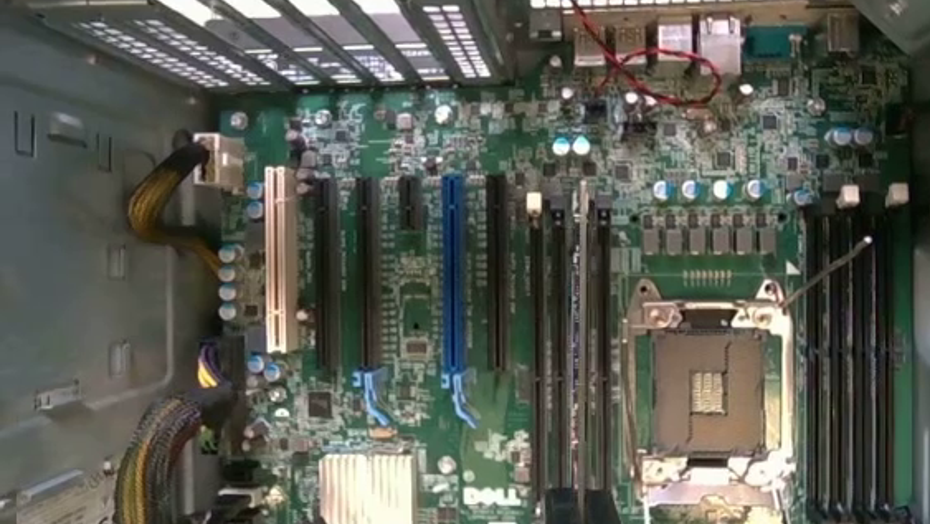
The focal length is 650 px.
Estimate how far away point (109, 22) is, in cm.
22.0
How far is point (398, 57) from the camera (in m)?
0.266
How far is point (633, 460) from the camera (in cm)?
29.9
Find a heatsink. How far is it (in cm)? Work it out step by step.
Position in the image: (367, 495)
Endpoints: (319, 503), (416, 497)
Size in the image = √((416 - 319)² + (503 - 497)²) = 97 px
Physical size ≈ 4.6 cm
Depth = focal length · physical size / size in the image = 650 · 4.6 / 97 = 30.8 cm
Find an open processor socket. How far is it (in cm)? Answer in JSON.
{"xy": [709, 395], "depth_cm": 29.8}
